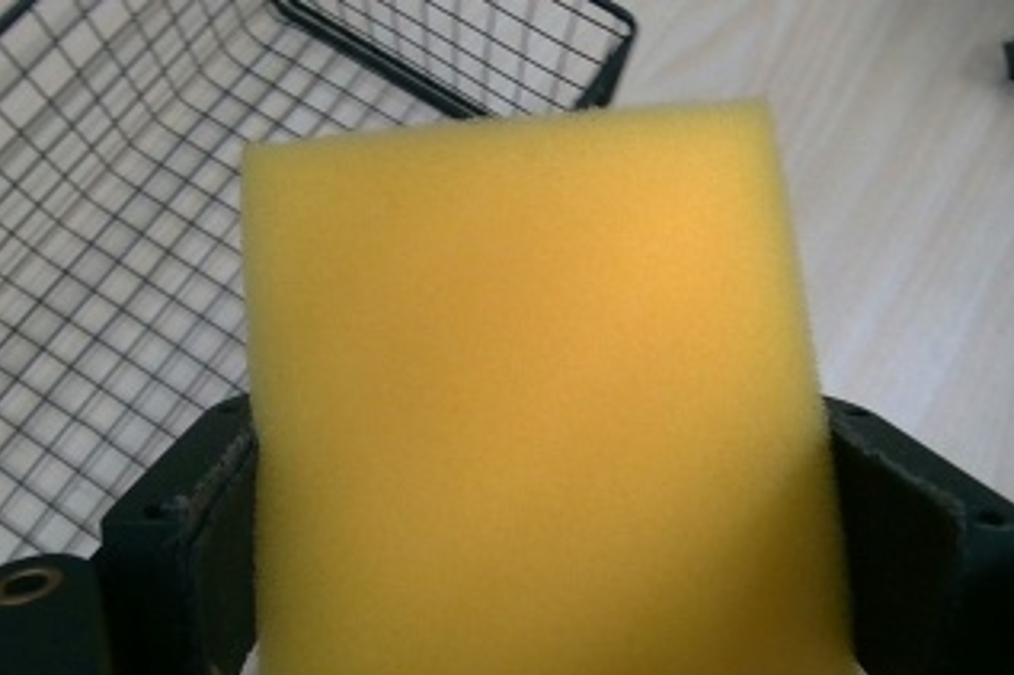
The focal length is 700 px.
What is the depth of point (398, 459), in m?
0.082
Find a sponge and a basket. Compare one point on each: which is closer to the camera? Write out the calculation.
Sponge: pixel (529, 446), depth ≈ 8.2 cm
Basket: pixel (1, 302), depth ≈ 24.3 cm
Depths: 8.2 < 24.3
Closer to the camera: sponge
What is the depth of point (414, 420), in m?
0.083
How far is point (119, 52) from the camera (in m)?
0.269
